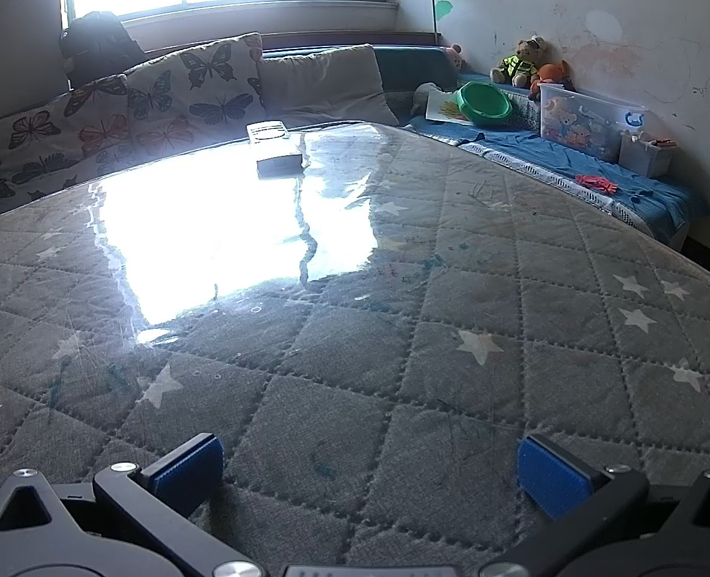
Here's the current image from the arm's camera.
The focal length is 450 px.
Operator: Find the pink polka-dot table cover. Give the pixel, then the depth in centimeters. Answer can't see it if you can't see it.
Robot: can't see it
Operator: Locate the quilted grey table cover with one point. Answer can't see it if you can't see it.
Robot: 371,373
Operator: Say whether the spot at 602,299 sits closer to the lens than the spot at 494,403 does. Yes or no?
Robot: no
